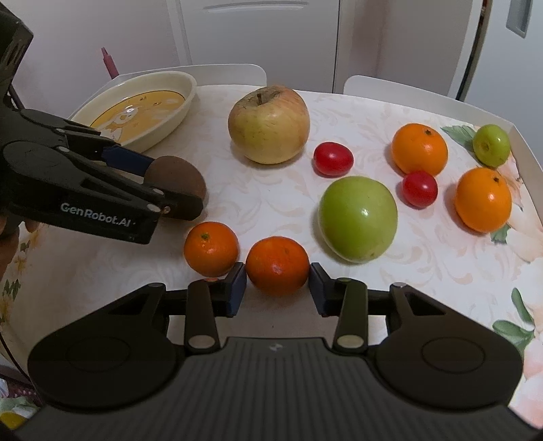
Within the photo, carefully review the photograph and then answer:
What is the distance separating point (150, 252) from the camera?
18.1 centimetres

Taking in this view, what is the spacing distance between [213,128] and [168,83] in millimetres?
140

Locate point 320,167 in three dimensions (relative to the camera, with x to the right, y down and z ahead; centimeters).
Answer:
(4.0, -3.6, 21.5)

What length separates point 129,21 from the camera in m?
0.711

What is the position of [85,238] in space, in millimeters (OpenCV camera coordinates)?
(-177, 28, 189)

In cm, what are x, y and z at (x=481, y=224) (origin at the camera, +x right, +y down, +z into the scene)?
(17.5, 1.3, 15.9)

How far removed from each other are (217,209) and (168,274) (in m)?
0.066

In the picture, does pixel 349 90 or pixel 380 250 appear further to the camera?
pixel 349 90

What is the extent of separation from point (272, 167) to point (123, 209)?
0.154 metres

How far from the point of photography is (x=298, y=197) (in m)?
0.209

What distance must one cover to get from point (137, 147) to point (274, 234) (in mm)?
168

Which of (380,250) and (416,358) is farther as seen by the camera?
(380,250)

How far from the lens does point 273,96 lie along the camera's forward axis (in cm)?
19.7

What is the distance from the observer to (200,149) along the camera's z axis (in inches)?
9.96

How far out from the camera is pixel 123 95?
1.065 ft

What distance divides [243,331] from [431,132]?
0.229m

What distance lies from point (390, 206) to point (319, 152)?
88 mm

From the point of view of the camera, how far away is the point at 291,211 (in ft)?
0.658

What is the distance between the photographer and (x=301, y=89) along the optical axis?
46.87 inches

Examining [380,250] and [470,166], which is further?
[470,166]

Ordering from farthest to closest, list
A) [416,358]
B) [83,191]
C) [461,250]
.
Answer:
[461,250] → [83,191] → [416,358]

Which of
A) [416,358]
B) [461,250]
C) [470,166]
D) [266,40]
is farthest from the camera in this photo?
[266,40]

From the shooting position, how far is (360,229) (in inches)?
5.57
